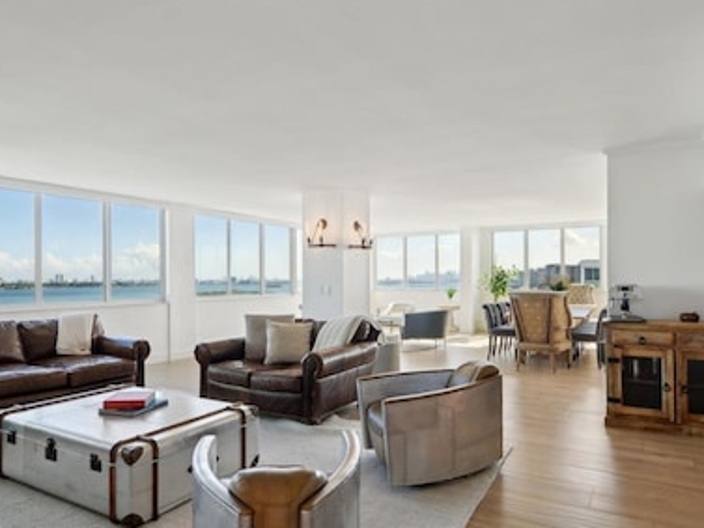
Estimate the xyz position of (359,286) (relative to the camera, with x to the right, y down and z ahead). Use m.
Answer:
(0.11, 0.33, 7.21)

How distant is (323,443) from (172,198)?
5.04m

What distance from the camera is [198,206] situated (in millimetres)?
8309

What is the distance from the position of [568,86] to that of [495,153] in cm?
166

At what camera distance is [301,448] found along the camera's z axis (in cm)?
371

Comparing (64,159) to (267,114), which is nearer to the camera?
(267,114)

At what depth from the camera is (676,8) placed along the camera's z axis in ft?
7.46

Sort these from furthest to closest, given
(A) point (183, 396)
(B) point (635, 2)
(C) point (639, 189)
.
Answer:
(C) point (639, 189) > (A) point (183, 396) > (B) point (635, 2)

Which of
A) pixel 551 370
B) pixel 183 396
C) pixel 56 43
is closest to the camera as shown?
pixel 56 43

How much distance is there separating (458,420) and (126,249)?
242 inches

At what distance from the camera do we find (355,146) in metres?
4.59

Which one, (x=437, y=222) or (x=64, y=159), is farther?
(x=437, y=222)

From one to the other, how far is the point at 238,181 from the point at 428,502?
460 centimetres

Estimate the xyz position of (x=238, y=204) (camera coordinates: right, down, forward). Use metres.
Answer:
(-1.83, -0.95, 8.14)

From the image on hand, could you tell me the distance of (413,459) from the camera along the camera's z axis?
114 inches

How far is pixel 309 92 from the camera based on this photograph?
3313 millimetres

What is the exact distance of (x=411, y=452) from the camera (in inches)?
115

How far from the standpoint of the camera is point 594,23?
2.41 m

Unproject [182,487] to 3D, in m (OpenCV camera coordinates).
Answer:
(-0.95, 1.25, 2.76)

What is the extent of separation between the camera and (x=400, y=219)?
9.69 metres

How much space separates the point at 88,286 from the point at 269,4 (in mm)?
5939

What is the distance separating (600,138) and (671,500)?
287 centimetres

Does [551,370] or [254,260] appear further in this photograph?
[254,260]
